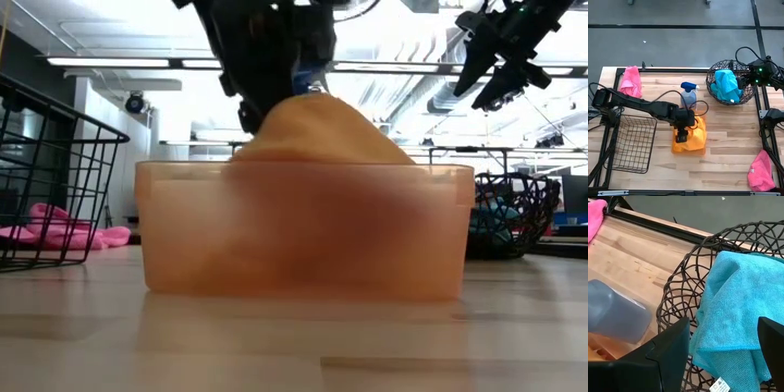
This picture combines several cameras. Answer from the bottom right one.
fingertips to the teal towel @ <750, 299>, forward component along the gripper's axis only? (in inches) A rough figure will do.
roughly 5 inches
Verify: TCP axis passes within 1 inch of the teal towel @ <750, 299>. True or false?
false
